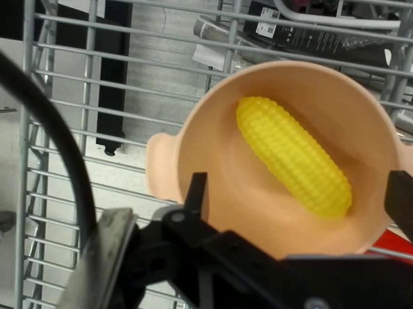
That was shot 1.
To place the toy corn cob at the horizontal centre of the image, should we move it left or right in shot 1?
Left.
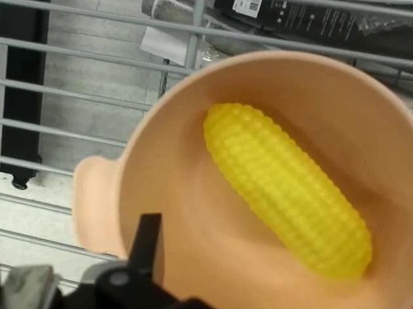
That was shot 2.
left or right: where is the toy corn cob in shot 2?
Right.
